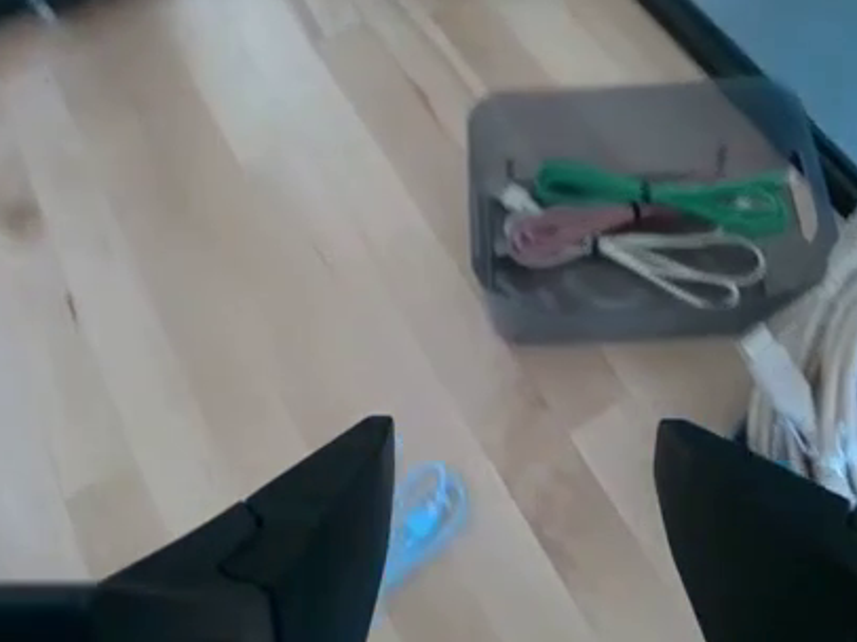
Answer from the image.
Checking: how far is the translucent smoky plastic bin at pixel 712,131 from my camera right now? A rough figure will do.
Approx. 0.47 m

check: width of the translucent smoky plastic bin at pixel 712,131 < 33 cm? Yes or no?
Yes

